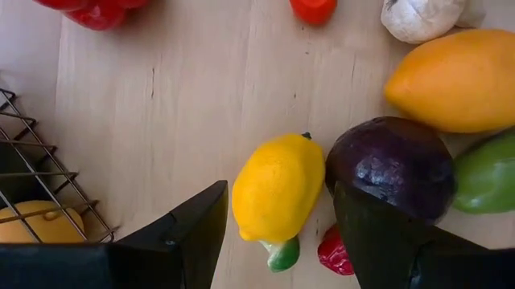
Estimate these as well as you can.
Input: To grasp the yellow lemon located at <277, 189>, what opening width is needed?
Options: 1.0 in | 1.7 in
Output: 1.7 in
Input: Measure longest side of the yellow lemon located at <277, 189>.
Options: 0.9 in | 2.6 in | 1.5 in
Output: 2.6 in
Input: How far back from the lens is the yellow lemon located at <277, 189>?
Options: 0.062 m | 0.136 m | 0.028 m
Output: 0.136 m
